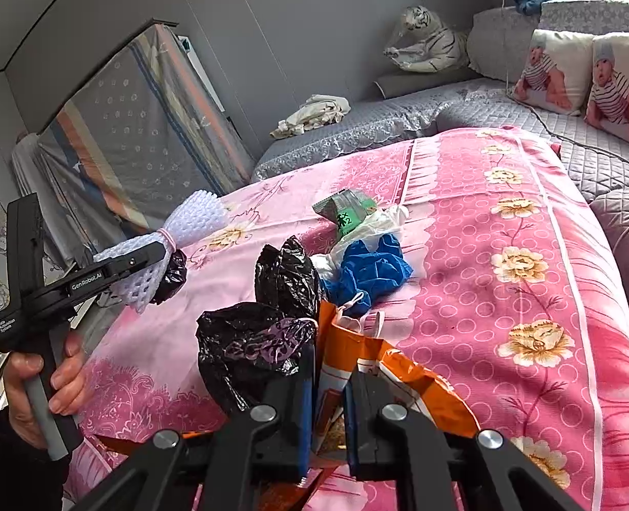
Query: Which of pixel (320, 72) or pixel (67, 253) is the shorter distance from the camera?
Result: pixel (320, 72)
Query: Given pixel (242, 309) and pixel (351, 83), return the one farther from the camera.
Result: pixel (351, 83)
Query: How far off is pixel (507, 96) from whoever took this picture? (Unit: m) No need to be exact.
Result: 1.1 meters
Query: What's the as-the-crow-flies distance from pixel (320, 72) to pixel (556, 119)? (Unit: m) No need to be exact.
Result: 1.8 meters
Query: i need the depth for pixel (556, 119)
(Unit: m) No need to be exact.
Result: 0.8 meters
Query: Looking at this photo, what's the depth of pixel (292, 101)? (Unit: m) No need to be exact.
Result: 2.2 meters
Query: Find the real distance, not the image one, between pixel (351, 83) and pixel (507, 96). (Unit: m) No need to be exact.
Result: 1.3 meters
